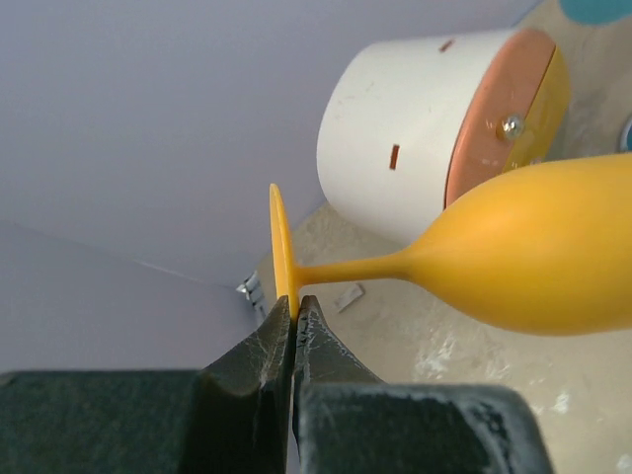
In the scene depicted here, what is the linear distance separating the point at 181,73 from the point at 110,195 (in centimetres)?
20.5

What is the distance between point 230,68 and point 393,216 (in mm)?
299

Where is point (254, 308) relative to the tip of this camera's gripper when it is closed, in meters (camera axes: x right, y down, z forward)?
(-0.127, 0.114, 0.632)

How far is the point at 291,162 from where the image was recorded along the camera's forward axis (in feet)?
2.089

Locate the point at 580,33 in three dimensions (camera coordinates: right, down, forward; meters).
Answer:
(0.356, -0.285, 0.522)

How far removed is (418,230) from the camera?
361 millimetres

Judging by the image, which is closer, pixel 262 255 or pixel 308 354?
pixel 308 354

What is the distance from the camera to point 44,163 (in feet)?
1.577

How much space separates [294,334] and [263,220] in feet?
1.990

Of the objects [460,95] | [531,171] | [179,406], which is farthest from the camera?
[460,95]

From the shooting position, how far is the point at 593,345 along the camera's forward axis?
41.1 cm

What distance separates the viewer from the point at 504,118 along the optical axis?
1.047 feet

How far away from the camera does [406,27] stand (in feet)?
1.801

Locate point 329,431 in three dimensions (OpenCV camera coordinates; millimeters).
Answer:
(1, 15, 31)

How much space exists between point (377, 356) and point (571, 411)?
0.792 ft

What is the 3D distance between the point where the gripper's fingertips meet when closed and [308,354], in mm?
60

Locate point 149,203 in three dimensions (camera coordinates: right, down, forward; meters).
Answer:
(-0.262, -0.056, 0.585)

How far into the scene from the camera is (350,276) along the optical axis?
6.05 inches

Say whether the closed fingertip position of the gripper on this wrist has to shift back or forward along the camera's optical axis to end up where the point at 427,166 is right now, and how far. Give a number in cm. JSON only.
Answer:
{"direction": "forward", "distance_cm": 17.4}

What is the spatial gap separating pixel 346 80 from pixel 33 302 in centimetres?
45.7

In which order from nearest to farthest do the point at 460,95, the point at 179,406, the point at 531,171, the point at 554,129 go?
the point at 179,406, the point at 531,171, the point at 460,95, the point at 554,129

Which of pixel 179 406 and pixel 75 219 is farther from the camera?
pixel 75 219

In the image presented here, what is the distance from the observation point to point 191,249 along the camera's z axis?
682 mm

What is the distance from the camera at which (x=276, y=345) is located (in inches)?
3.73

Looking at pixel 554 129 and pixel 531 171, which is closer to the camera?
pixel 531 171

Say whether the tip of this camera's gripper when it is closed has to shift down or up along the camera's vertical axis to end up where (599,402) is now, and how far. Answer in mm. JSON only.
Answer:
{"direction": "down", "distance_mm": 143}

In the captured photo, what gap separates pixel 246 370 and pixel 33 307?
512 mm
